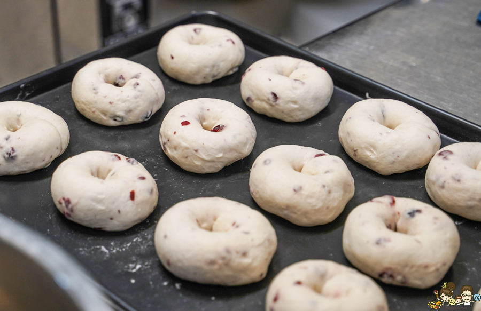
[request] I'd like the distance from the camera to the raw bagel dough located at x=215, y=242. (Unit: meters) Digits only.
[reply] 0.536
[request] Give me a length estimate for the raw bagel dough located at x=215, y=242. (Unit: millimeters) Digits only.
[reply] 98
